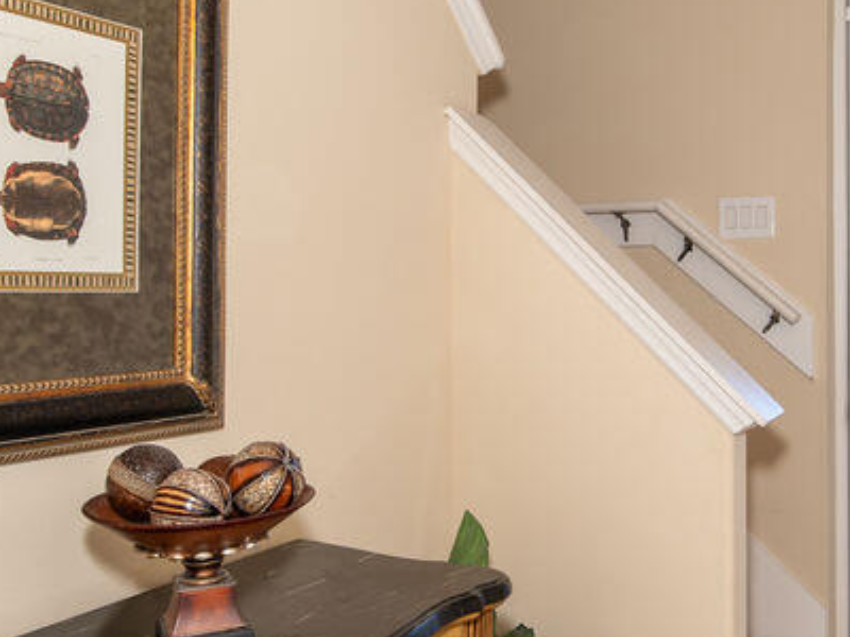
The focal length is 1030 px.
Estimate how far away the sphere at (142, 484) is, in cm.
129.5
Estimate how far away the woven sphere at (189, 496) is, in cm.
124.3
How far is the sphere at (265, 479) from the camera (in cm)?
133.1
